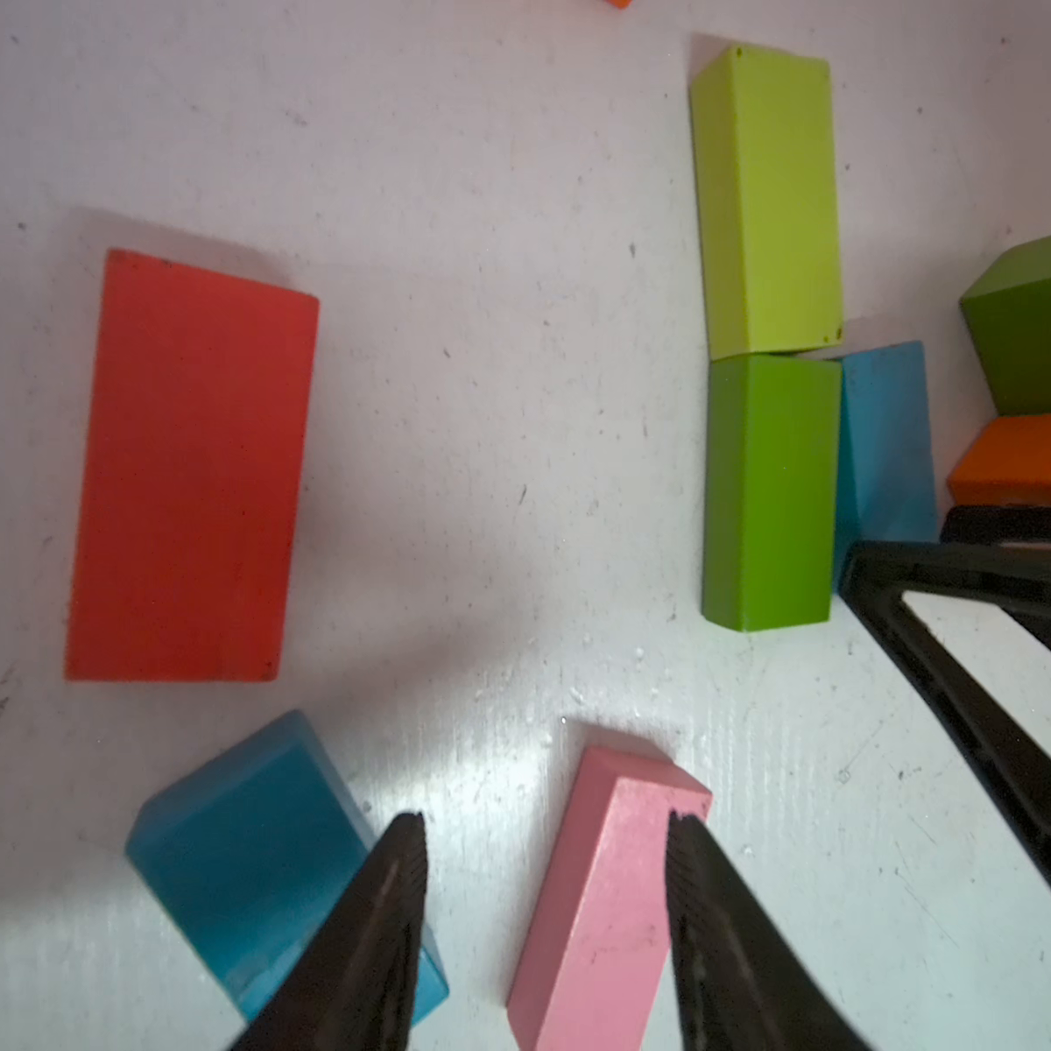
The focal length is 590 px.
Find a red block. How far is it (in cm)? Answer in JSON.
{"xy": [188, 463], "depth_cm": 9.1}
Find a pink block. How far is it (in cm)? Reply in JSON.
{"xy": [607, 891], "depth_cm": 12.7}
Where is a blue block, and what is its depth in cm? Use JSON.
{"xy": [251, 847], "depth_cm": 9.9}
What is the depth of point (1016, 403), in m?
0.184
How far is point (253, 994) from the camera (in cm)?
10.1
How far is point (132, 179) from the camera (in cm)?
9.7
